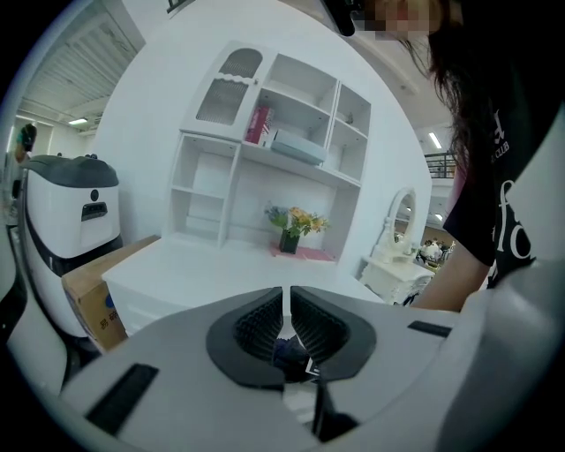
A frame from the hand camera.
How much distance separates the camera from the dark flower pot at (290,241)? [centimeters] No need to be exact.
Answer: ~74 centimeters.
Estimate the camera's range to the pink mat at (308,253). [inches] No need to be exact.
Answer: ~33 inches.
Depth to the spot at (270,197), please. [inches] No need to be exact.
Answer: ~32 inches.
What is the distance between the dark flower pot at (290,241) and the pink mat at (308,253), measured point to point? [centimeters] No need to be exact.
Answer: ~18 centimeters.
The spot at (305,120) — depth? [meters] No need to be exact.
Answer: ~0.67 meters.
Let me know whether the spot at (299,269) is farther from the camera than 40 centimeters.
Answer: Yes.
